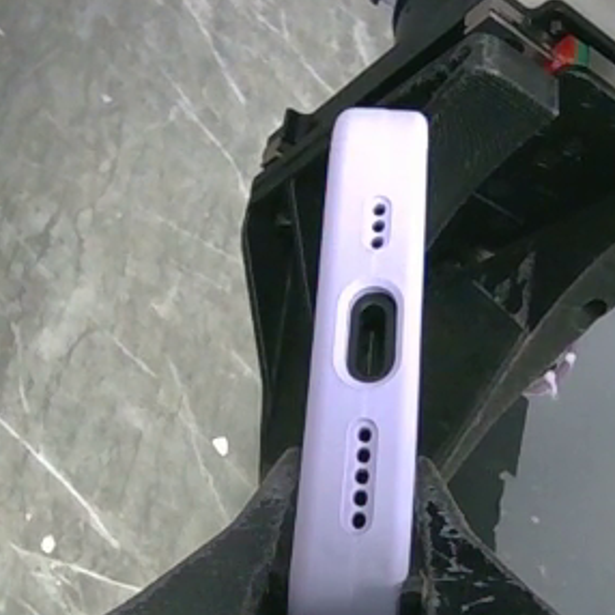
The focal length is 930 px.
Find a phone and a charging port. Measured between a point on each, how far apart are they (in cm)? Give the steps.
Phone: at (351, 527), depth ≈ 9.5 cm
Charging port: at (370, 312), depth ≈ 10.8 cm
Gap across the image ≈ 2.3 cm
Depth gap = 10.8 − 9.5 = 1.3 cm
Total distance = √(gap across the image² + depth gap²) = √(2.3² + 1.3²) = 2.6 cm
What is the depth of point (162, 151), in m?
0.554
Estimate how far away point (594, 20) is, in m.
0.206
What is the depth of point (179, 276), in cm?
52.6
